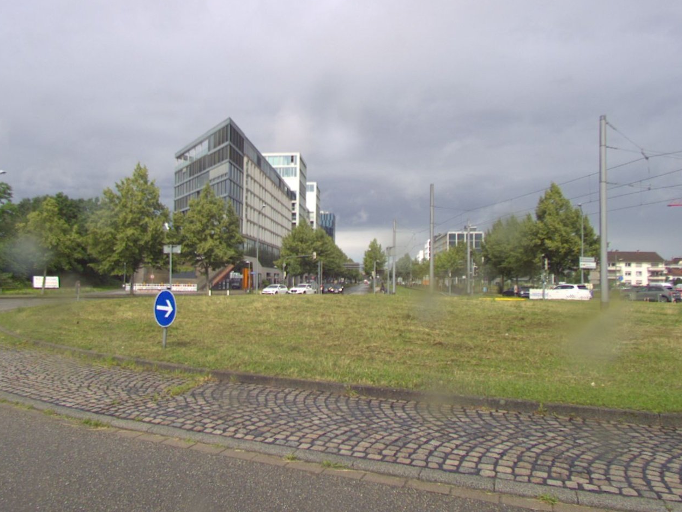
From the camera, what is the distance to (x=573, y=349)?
9525 mm

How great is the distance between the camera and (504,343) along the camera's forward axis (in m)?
9.89

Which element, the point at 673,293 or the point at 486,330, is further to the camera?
the point at 673,293

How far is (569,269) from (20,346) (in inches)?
2899

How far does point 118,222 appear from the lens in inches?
2057

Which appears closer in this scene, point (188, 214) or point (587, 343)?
point (587, 343)

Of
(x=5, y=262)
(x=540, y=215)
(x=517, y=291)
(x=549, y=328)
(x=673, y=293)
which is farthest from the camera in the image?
(x=540, y=215)

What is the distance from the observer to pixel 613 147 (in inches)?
1017

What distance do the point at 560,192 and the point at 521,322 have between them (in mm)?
66490

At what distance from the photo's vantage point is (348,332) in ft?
36.5

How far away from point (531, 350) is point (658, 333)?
499 cm

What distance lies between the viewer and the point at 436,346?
951cm

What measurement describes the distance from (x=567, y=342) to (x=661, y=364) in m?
2.23

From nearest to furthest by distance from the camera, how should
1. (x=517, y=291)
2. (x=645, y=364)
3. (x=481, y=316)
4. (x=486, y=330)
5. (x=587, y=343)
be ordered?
(x=645, y=364) < (x=587, y=343) < (x=486, y=330) < (x=481, y=316) < (x=517, y=291)

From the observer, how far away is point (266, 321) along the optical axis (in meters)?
13.4

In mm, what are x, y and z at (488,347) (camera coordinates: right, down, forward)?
(2430, 1495, 9369)

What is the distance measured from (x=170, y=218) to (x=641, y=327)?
5293 centimetres

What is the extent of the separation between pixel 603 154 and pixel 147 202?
4585 centimetres

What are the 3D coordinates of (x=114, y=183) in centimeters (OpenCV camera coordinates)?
(-2388, -740, 5533)

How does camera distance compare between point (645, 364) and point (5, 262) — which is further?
point (5, 262)

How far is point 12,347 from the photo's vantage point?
952 centimetres

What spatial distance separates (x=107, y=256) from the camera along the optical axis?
52343 mm

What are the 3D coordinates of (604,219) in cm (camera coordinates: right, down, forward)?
(1167, -160, 2552)
